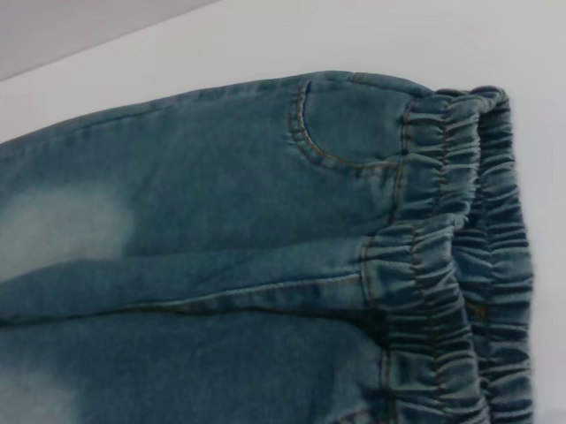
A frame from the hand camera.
How much distance separates the camera from the point at <405, 378>, in inches? Roughly is fine. 9 in
Which of these is closer to the viewer: the point at <50, 91> or the point at <319, 125>? the point at <319, 125>
Which one is more distant from the lens: the point at <218, 139> or the point at <299, 298>? the point at <218, 139>
I'd like the distance from the camera to the point at <87, 137>. Report lengths in inches. Roughly is fine. 18 in
Could you estimate how far the point at <31, 237> is from the camera, in inches? Roughly is fine. 17 in
